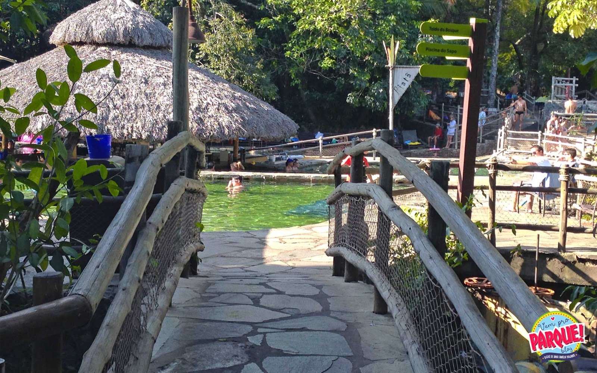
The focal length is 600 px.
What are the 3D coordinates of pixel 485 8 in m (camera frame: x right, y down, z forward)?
(8.87, -8.43, 28.56)

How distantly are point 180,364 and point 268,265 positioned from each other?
3423mm

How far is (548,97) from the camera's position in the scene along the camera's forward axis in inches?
1099

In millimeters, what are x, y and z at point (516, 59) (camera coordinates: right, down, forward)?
(11655, -6789, 32250)

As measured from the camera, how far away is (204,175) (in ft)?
52.1

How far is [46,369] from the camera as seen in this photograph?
4.93 ft

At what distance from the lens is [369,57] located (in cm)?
2278

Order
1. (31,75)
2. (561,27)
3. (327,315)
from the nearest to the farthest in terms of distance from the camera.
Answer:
(327,315), (561,27), (31,75)

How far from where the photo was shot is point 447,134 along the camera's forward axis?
2511 cm

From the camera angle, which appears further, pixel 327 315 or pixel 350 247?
pixel 350 247

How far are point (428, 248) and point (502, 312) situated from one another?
9.33 ft

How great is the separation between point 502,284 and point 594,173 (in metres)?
4.99

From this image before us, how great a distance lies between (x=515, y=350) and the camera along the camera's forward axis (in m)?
5.19

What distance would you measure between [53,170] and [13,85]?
1266 cm

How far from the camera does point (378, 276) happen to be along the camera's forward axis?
3598 millimetres

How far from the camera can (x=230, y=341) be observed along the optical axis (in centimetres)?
318

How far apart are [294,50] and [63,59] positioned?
10.7 metres

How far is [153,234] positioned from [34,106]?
0.76 meters

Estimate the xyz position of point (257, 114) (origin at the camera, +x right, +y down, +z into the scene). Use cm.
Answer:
(-106, -185, 1548)

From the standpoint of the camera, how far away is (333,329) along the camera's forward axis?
344cm

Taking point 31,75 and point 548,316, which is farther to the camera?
point 31,75

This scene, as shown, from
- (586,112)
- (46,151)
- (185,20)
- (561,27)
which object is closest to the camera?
(46,151)

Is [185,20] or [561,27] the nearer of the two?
[185,20]
